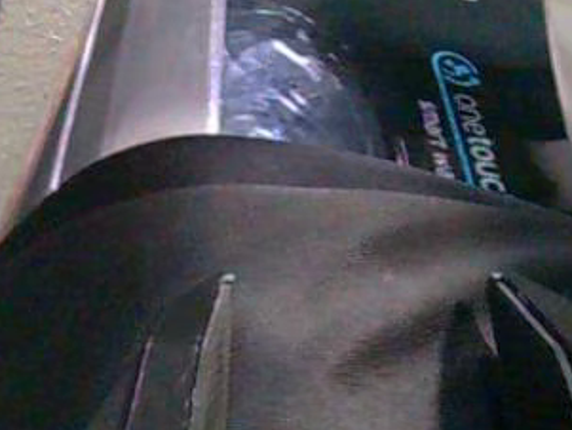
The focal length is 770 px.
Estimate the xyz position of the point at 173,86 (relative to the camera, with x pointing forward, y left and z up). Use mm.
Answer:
(167, 24, 28)

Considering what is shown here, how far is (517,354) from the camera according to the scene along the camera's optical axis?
0.338ft

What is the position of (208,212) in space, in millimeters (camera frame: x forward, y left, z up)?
(122, 12, 1)

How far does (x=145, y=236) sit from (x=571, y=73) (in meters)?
0.142

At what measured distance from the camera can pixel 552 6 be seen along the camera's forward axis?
23.0cm

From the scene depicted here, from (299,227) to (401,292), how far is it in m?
0.019

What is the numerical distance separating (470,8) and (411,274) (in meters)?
0.104

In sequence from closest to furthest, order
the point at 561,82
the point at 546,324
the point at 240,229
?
the point at 546,324
the point at 240,229
the point at 561,82

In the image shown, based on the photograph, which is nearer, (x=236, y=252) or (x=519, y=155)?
(x=236, y=252)

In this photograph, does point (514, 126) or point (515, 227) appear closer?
point (515, 227)

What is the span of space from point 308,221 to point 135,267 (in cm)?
2.8

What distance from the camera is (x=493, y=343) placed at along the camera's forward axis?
118 mm

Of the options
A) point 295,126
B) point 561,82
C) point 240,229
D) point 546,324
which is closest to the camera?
point 546,324

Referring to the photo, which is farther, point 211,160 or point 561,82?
point 561,82

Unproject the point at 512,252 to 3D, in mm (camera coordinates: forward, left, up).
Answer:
(130, -38, -6)

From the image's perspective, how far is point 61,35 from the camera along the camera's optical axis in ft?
1.381

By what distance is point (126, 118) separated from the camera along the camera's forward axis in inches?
6.80

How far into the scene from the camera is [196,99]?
16.1 cm

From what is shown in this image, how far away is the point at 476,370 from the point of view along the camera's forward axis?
0.376ft

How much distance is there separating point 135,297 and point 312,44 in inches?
3.21

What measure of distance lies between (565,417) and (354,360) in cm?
3.5

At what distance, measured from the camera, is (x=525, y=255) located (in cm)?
13.0

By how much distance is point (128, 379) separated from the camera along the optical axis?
0.087 meters
